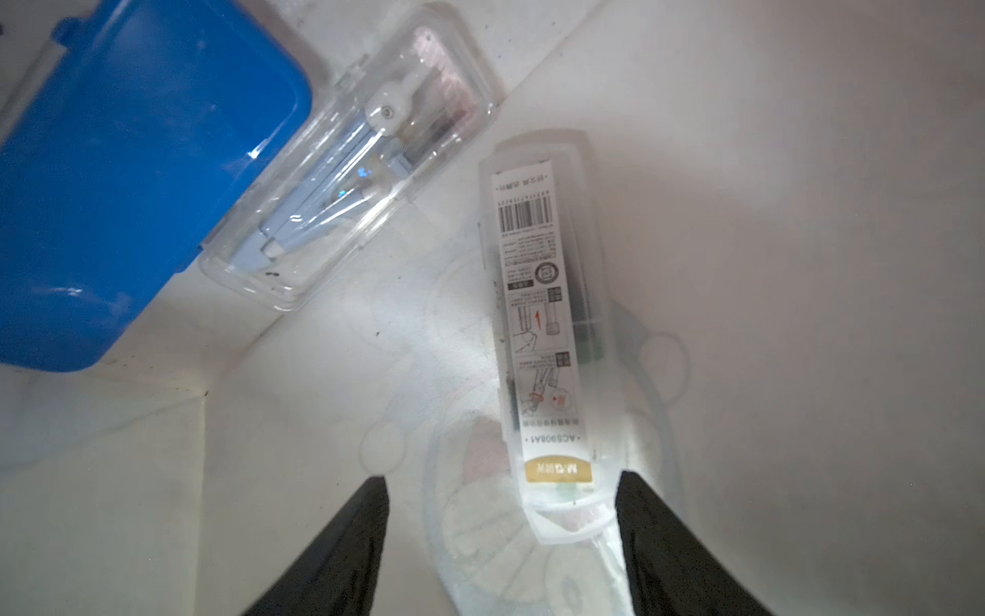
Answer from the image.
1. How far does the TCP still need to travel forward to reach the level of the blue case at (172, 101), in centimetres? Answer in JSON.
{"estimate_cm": 5.0}
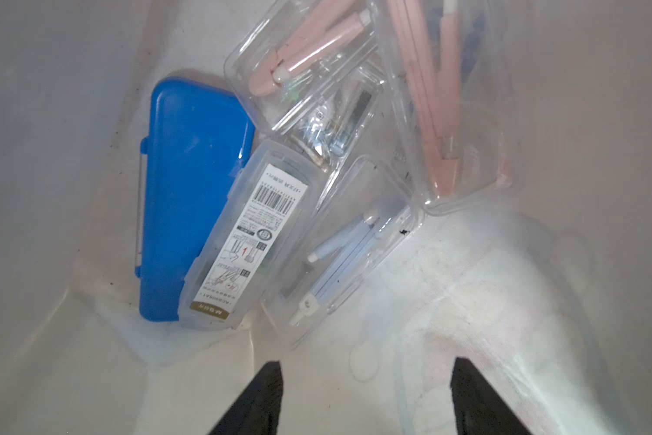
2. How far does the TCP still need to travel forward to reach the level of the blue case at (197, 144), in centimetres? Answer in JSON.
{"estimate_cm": 9.2}
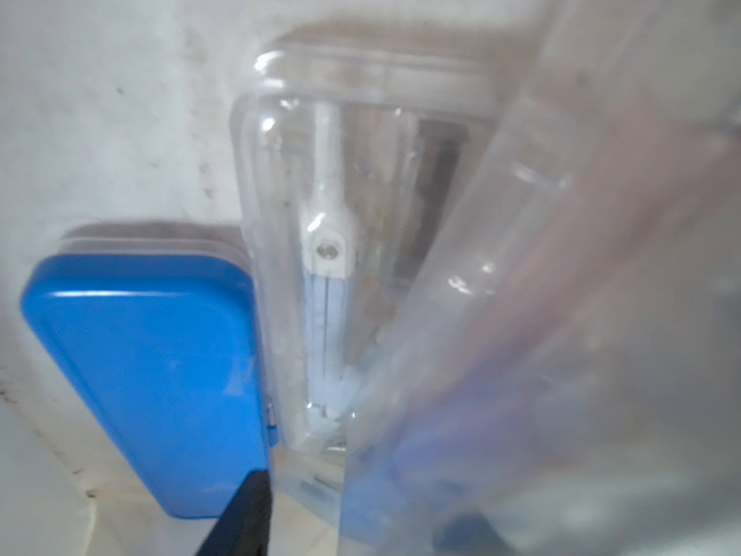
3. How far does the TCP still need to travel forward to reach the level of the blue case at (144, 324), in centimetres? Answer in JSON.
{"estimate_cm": 2.3}
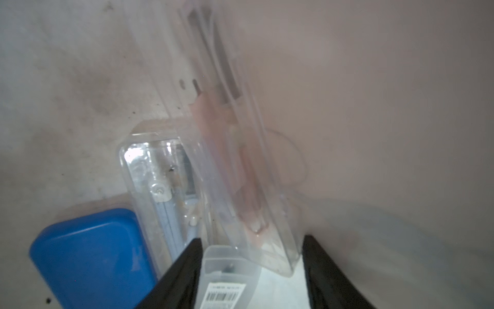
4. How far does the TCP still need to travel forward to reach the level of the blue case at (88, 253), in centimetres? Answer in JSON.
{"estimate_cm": 1.6}
